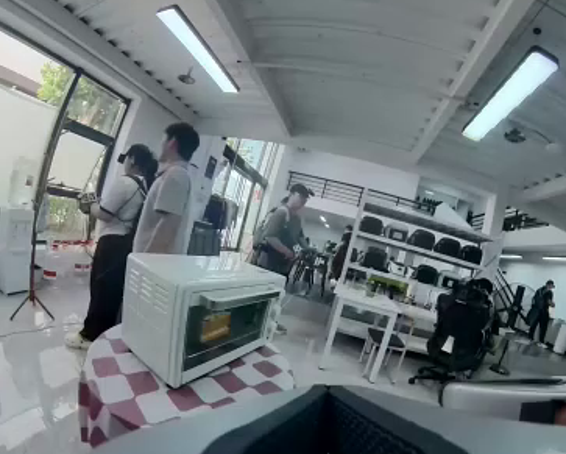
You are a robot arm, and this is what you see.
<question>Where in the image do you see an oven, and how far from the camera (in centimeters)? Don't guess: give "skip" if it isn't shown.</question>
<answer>column 201, row 317, 54 centimeters</answer>
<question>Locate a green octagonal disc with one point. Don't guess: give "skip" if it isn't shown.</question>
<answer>skip</answer>
